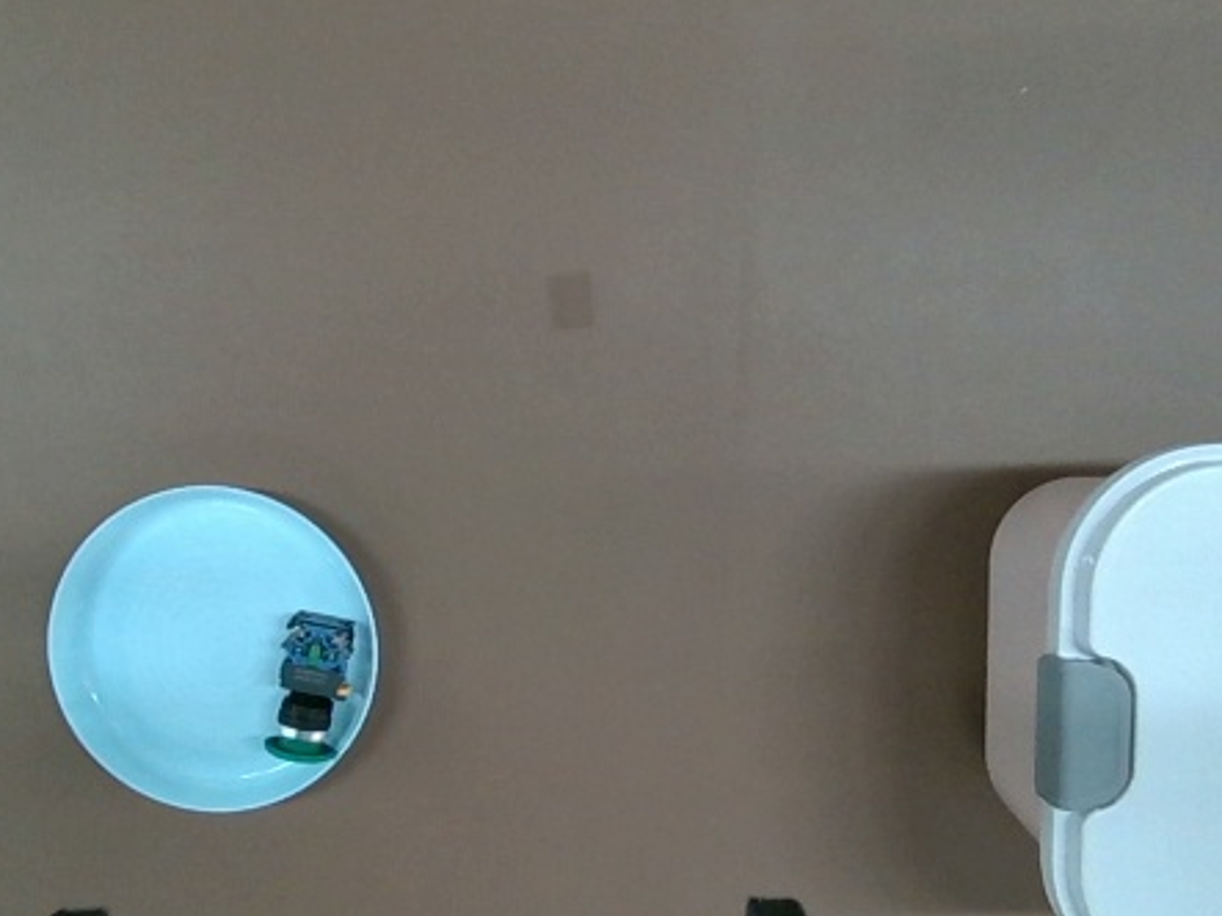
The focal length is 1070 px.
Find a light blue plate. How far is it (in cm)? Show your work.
Position in the image: (177, 600)
Opposite edges: (212, 486), (212, 809)
Size in pixels = 809 − 486 = 323 px
Real size ≈ 18.2 cm
Distance = focal length × real size / size in pixels = 1070 × 18.2 / 323 = 60.3 cm
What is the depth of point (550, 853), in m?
0.616
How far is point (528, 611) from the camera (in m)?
0.602
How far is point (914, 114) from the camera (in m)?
0.567
